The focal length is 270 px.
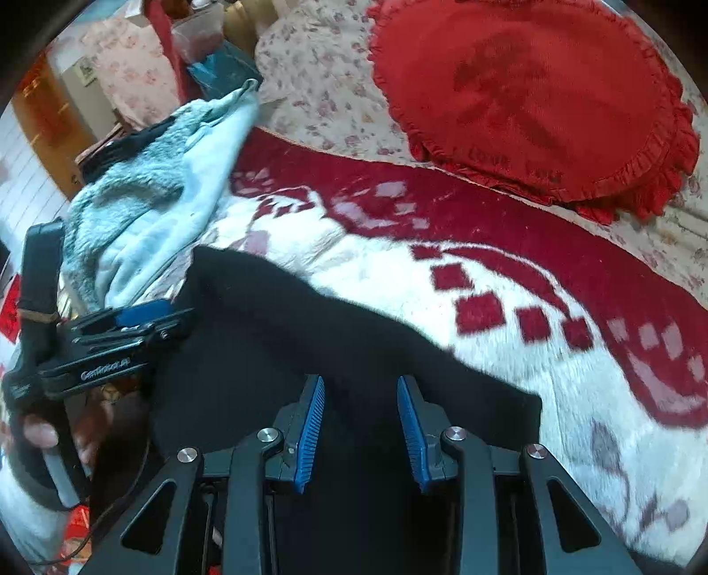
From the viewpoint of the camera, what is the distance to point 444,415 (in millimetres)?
89

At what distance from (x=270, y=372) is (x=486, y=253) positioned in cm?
15.2

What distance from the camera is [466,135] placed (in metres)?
0.235

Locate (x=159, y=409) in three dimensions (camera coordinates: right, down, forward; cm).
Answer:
(-14.3, 7.0, 15.1)

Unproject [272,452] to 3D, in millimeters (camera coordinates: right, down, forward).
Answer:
(-26, 43, 73)

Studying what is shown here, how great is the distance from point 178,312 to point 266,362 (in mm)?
93

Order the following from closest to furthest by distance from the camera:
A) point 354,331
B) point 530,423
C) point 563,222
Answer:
point 530,423 < point 354,331 < point 563,222

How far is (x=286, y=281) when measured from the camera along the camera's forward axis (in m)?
0.169

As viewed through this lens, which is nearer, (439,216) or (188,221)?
(439,216)

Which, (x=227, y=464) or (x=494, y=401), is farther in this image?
(x=494, y=401)

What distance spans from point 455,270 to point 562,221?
117 mm

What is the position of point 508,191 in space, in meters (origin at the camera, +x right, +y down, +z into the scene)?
(0.169, -0.135, 0.248)

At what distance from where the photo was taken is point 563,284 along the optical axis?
13.3 centimetres

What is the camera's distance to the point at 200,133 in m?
0.357

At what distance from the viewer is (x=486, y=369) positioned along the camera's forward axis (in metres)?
0.120

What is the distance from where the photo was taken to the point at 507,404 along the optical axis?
0.103 m

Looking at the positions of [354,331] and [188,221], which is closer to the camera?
[354,331]

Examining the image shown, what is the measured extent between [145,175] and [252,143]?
0.649 ft

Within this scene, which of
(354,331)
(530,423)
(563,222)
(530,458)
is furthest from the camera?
(563,222)

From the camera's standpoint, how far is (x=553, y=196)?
21.8cm

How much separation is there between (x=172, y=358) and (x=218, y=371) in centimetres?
5.6

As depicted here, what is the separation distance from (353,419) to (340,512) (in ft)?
0.149

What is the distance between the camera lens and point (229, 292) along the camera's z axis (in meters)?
0.179
